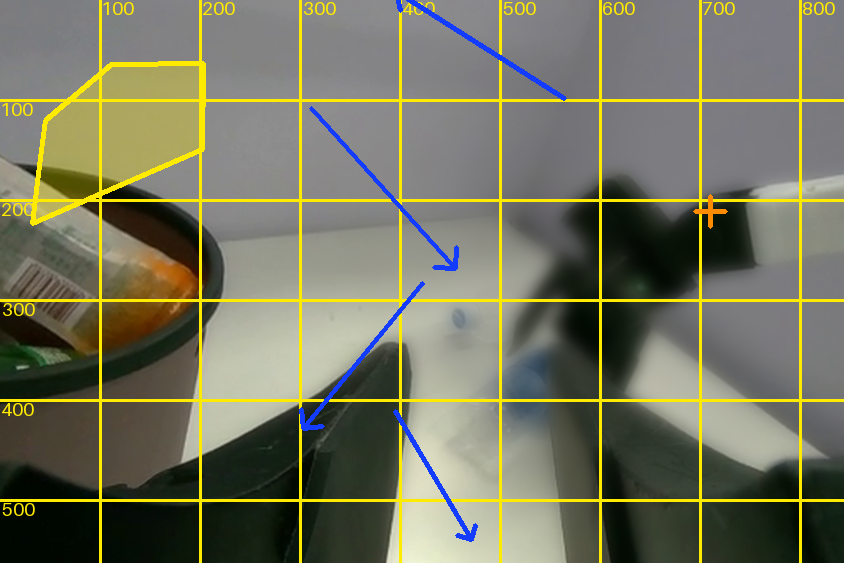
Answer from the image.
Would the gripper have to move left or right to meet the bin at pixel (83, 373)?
left
